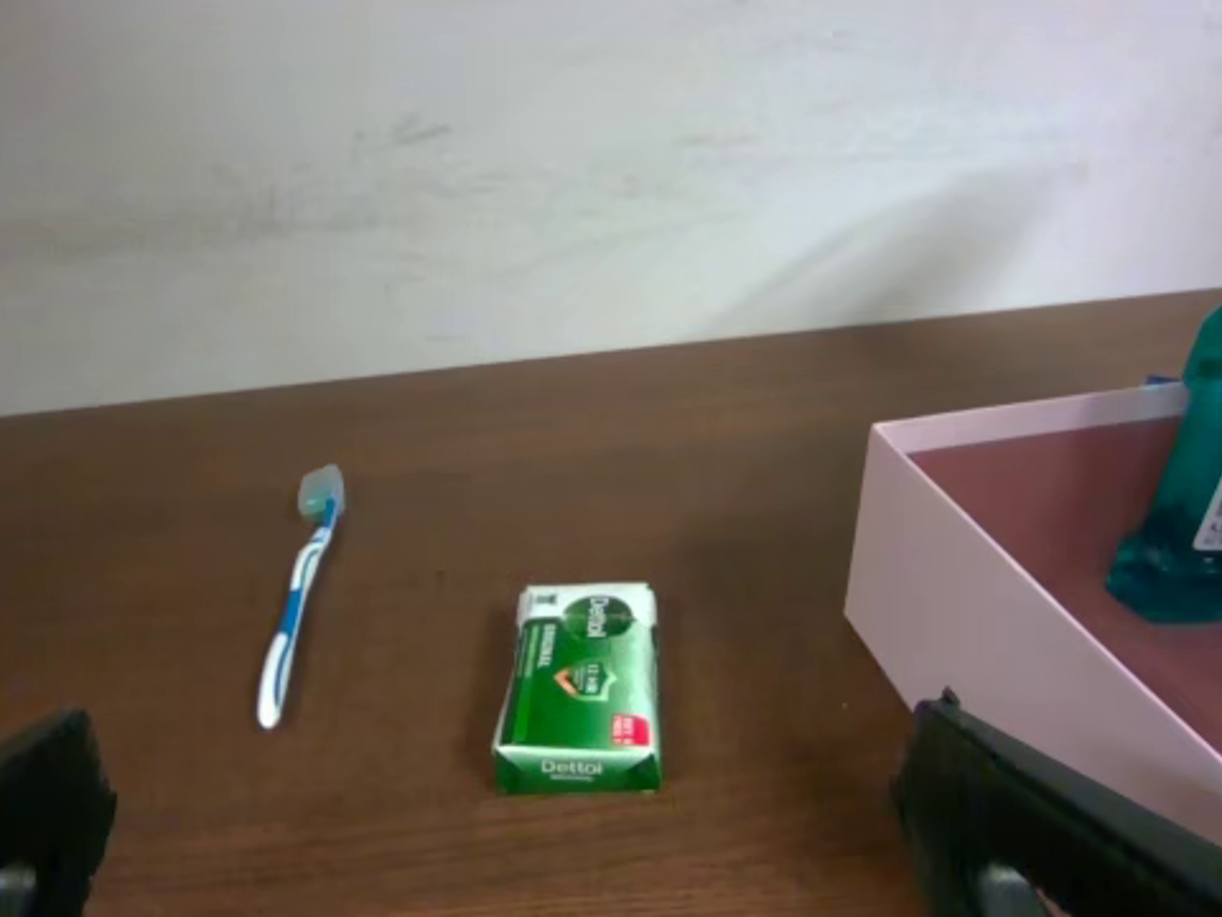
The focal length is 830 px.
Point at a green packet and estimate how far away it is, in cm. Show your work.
Location: (576, 734)
Edges: (511, 690), (656, 687)
Size in pixels = √((656 − 511)² + (690 − 687)²) = 145 px
Real size ≈ 5.2 cm
Distance from the camera = focal length × real size ÷ size in pixels = 830 × 5.2 ÷ 145 = 29.8 cm
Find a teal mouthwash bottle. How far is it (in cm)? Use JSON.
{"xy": [1215, 561], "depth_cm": 30.3}
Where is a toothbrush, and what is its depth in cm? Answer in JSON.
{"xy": [322, 495], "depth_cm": 46.4}
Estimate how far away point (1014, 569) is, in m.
0.232
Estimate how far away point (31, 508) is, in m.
0.508
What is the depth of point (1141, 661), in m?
0.312
